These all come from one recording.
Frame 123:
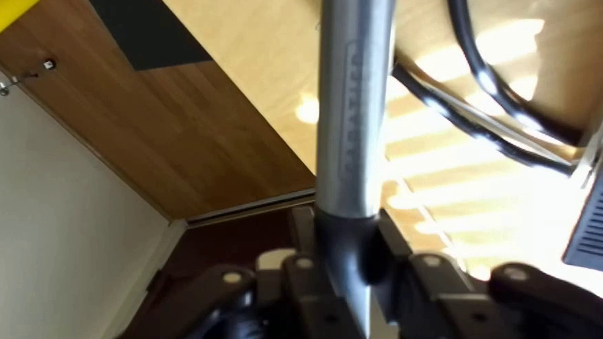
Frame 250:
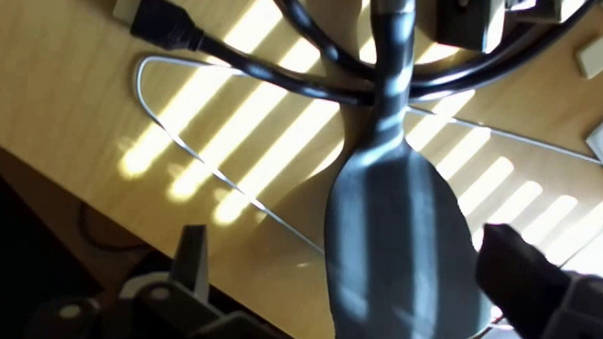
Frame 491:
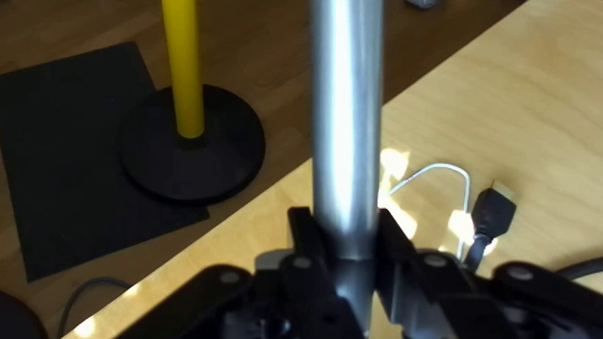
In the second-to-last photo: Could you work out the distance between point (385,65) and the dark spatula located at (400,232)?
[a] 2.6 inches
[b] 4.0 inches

b

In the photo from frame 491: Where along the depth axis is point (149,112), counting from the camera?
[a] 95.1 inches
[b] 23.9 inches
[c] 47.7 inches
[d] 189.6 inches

c

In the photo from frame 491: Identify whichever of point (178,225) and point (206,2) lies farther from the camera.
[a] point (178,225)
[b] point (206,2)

b

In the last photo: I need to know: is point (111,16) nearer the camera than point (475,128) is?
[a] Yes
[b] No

b

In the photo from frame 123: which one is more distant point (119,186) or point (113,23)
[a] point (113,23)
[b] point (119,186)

b

